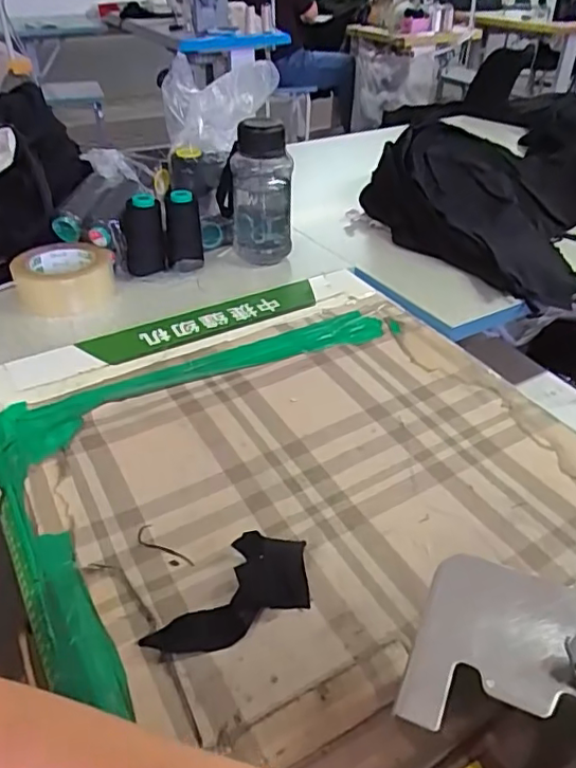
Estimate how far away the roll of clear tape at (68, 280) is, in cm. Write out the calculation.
Opposite edges: (12, 280), (115, 280)
Real size ~ 13.5 cm
Apparent size = 115 - 12 = 103 px
Focal length ~ 610 px
Distance from the camera = focal length * real size / apparent size = 610 * 13.5 / 103 = 80.0 cm
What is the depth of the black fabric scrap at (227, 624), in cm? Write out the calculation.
Opposite edges: (138, 641), (304, 560)
Real size ~ 13.4 cm
Apparent size = sqrt((304 - 138)**2 + (641 - 560)**2) = 185 px
Distance from the camera = focal length * real size / apparent size = 610 * 13.4 / 185 = 44.2 cm
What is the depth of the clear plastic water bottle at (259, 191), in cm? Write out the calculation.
Opposite edges: (256, 118), (254, 265)
Real size ~ 21.1 cm
Apparent size = sqrt((256 - 254)**2 + (265 - 118)**2) = 147 px
Distance from the camera = focal length * real size / apparent size = 610 * 21.1 / 147 = 87.6 cm
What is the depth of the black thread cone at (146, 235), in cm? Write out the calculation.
Opposite edges: (138, 193), (147, 276)
Real size ~ 11.4 cm
Apparent size = sqrt((147 - 138)**2 + (276 - 193)**2) = 83 px
Distance from the camera = focal length * real size / apparent size = 610 * 11.4 / 83 = 83.8 cm
